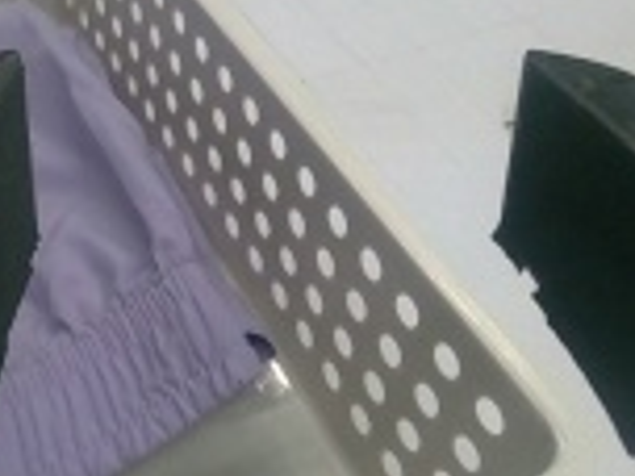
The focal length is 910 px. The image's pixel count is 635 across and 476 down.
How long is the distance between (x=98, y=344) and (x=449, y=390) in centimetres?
9.1

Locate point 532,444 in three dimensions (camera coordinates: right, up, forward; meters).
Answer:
(0.042, -0.041, 0.188)

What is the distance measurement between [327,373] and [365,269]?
0.04m

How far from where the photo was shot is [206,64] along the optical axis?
0.26 metres

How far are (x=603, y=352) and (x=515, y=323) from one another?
21.5 cm

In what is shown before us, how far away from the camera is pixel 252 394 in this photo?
0.27 metres

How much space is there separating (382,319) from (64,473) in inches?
3.33

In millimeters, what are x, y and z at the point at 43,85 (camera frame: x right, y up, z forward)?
(-92, 51, 294)

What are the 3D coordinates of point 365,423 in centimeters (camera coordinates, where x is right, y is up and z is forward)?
(1.2, -4.8, 24.3)

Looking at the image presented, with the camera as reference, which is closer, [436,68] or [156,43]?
[156,43]

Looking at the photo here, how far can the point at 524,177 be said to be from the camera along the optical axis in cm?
10.8

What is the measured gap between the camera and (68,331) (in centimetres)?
23.6

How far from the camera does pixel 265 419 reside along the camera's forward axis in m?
0.27

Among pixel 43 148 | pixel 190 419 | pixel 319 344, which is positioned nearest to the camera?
pixel 190 419

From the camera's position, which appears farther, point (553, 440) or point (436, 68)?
point (436, 68)

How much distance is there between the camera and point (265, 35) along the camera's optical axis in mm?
387

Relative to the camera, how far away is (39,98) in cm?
29.4

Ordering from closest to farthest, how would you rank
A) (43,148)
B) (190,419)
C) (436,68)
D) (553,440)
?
(553,440), (190,419), (43,148), (436,68)

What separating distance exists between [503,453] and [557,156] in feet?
0.36

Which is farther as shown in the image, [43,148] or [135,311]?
[43,148]

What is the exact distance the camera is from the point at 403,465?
0.23 metres

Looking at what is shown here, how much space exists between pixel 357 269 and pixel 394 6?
0.735 feet

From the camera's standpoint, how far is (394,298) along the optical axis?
0.706 ft
